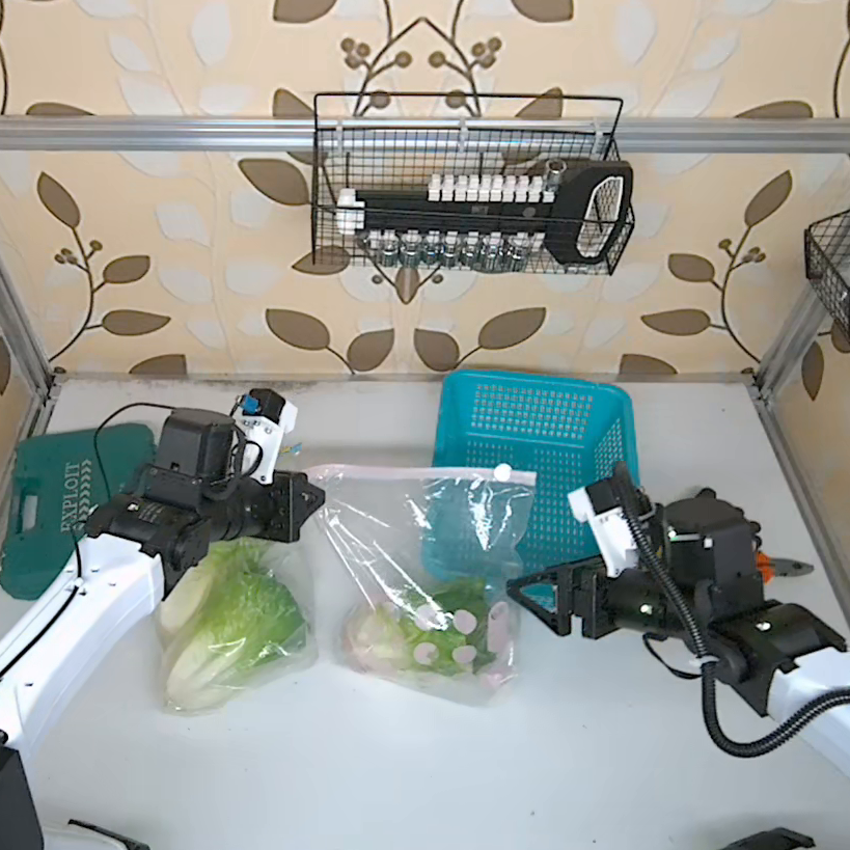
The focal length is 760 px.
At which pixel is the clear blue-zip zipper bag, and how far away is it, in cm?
(261, 645), 85.0 cm
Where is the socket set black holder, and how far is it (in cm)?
(579, 210), 84.9 cm
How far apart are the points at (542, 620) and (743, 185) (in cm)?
66.5
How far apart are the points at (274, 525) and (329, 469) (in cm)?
11.6
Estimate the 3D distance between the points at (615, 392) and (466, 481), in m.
0.425
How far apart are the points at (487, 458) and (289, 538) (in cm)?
48.6
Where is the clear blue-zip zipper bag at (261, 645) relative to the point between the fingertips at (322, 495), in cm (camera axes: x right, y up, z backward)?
-6.9, -16.8, -2.2
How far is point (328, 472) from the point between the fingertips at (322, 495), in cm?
2.6
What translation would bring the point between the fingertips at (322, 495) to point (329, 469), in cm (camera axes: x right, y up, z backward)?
0.8, 2.8, 0.1
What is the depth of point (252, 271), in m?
1.110
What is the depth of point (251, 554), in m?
0.950
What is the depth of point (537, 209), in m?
0.853
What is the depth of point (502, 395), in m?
1.103
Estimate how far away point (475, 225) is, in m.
0.864
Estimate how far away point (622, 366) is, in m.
1.254
